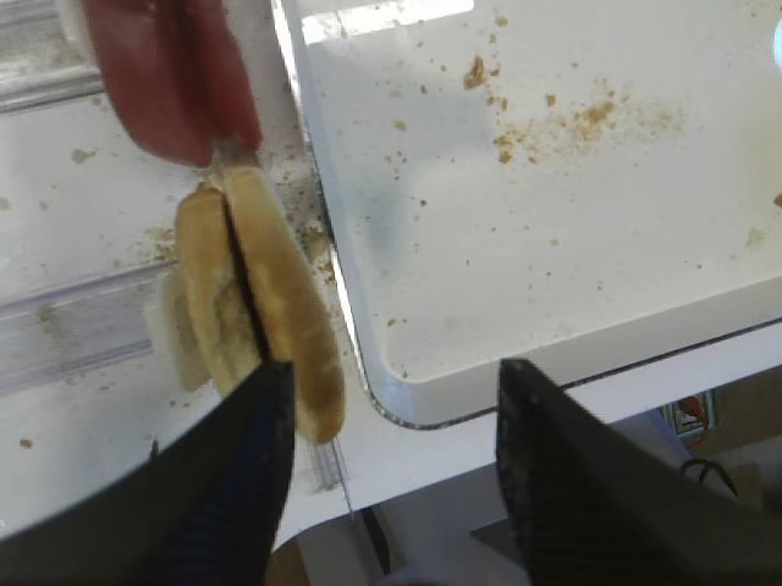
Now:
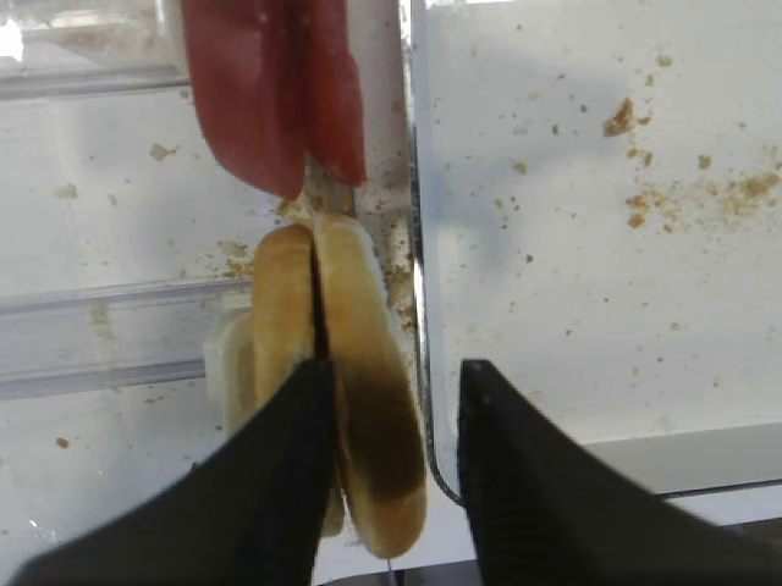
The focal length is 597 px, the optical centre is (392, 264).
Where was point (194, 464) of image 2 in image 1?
[155, 446]
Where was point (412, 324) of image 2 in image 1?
[333, 276]
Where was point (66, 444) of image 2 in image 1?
[29, 444]
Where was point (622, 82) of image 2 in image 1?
[470, 43]
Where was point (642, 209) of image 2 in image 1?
[507, 146]
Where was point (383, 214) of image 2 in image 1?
[290, 183]
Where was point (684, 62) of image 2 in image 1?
[517, 20]
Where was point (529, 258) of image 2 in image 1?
[423, 202]
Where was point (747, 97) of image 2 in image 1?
[573, 41]
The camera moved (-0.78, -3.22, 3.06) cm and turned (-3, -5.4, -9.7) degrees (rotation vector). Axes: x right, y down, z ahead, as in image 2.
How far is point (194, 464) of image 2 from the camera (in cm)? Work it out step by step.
Match in image 1: (155, 446)
Lens distortion: small
Corrected for the turn = (155, 446) rotated by (3, 5.4, 9.7) degrees = (197, 371)
Parallax in y = 371 − 464 = -93 px
Pixels from centre = 371 − 264 = 107 px
Depth = (focal length × move down − pixels from centre × move ahead) ÷ parallax = (597 × (-3.22) − 107 × 3.06) ÷ (-93) = (-1922.34 − 327.42) ÷ (-93) = -2249.76 ÷ (-93) = 24.2 cm
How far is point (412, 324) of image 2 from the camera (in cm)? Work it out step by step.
Match in image 1: (333, 276)
Lens distortion: small
Corrected for the turn = (333, 276) rotated by (3, 5.4, 9.7) degrees = (391, 240)
Parallax in y = 240 − 324 = -84 px
Pixels from centre = 240 − 264 = -24 px
Depth = (focal length × move down − pixels from centre × move ahead) ÷ parallax = (597 × (-3.22) − (-24) × 3.06) ÷ (-84) = (-1922.34 − (-73.44)) ÷ (-84) = -1848.9 ÷ (-84) = 22.0 cm
